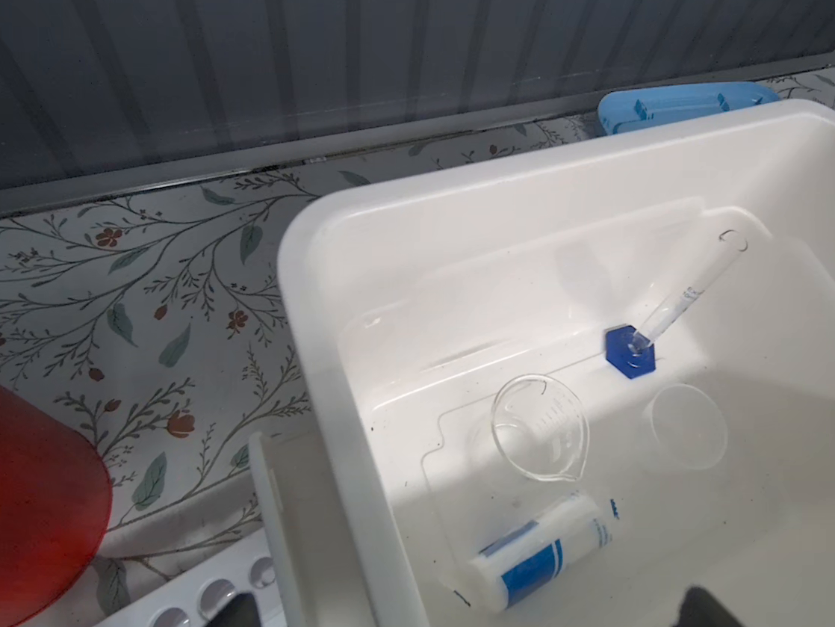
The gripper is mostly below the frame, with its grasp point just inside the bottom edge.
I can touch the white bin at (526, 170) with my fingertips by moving twenty-nine millimetres right, forty-eight millimetres up and one hundred sixty-nine millimetres forward.
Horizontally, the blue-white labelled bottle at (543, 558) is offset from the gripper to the right.
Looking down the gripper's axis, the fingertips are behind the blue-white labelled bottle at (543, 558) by one hundred forty-one millimetres.
